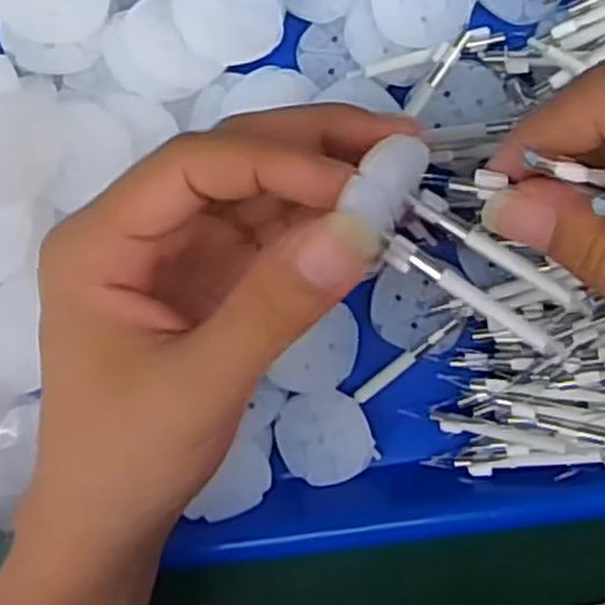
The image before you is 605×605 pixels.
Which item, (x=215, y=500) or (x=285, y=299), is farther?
(x=215, y=500)

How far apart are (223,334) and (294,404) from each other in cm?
12.2

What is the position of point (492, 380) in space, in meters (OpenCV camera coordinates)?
(0.068, 0.027, 0.289)

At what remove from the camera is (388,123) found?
217mm

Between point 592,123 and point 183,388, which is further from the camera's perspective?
point 183,388

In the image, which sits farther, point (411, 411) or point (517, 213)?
point (411, 411)

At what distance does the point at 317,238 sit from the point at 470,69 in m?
0.123

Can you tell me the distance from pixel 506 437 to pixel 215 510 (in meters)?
0.112

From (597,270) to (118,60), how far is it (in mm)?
176

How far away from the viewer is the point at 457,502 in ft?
1.001

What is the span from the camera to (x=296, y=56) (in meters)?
0.298

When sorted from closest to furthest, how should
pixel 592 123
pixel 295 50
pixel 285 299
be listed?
pixel 592 123 < pixel 285 299 < pixel 295 50

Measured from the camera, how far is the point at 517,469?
0.290m

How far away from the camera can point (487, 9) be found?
0.913 ft

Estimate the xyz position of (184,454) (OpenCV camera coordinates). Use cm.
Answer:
(-2.8, 3.6, 20.8)

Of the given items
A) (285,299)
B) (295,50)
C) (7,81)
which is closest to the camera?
(285,299)

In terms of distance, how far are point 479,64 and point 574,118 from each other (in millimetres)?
108

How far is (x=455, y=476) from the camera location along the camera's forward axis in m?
0.304

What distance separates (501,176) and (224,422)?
9.2 centimetres

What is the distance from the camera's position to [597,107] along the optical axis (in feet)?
0.564

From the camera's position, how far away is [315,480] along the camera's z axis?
12.58 inches

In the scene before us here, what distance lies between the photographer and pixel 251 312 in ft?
0.652

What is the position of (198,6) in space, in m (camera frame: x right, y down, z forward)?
(-0.036, -0.101, 0.272)
